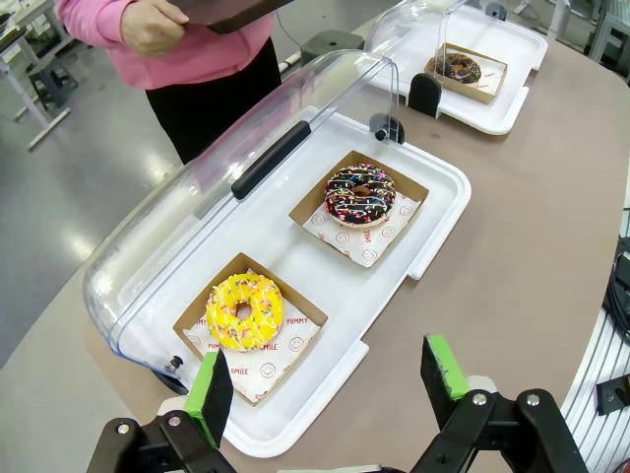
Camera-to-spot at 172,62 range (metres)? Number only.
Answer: 0.602
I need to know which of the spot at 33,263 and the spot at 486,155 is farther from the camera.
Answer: spot at 33,263
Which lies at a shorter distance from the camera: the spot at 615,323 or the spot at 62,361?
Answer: spot at 615,323
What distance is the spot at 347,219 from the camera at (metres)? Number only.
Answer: 0.448
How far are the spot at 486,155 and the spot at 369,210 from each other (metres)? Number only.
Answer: 0.241
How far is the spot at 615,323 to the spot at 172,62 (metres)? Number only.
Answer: 0.998
